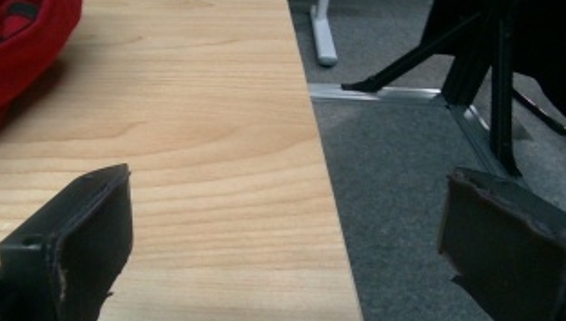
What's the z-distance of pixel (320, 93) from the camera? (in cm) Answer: 133.8 cm
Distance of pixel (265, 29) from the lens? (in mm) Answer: 289 mm
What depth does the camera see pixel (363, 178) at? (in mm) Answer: 1070 mm
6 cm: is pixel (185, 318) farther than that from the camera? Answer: yes
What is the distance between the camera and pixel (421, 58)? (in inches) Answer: 50.5 in
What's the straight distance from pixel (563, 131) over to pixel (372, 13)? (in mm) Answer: 955 mm
